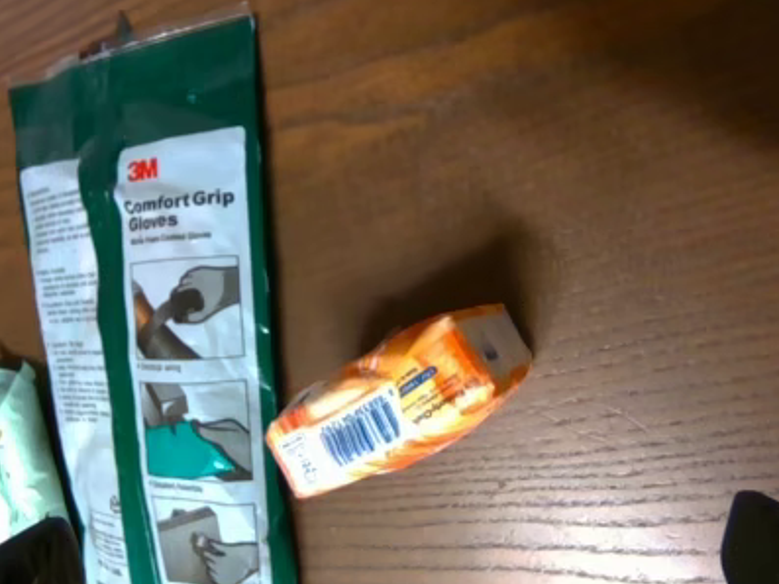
Sweeping a sheet leftward across the whole view, which ends up covered first: the small orange packet at 416,392 or the long dark green pouch?
the small orange packet
To slide the long dark green pouch toward the centre of the photo, which side of it should I push, right or left?
left
